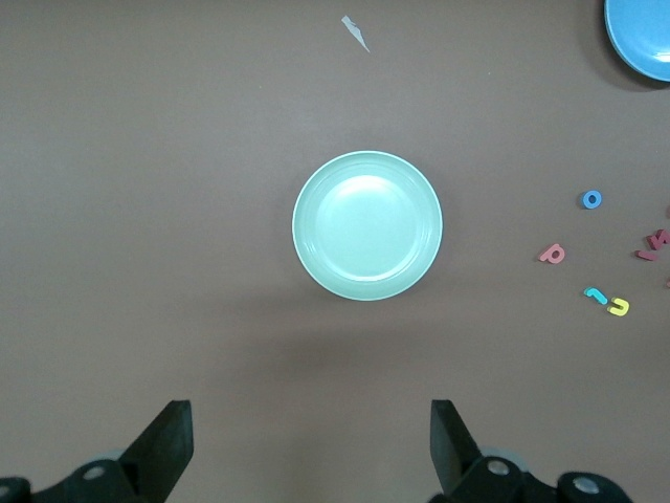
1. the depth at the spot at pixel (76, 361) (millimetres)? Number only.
581
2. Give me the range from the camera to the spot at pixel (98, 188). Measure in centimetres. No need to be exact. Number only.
55
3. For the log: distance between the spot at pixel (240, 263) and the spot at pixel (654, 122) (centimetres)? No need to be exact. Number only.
60
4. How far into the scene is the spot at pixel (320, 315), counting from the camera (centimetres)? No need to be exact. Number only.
58
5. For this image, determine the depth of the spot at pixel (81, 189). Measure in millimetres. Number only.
548
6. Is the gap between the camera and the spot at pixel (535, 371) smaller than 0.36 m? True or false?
False
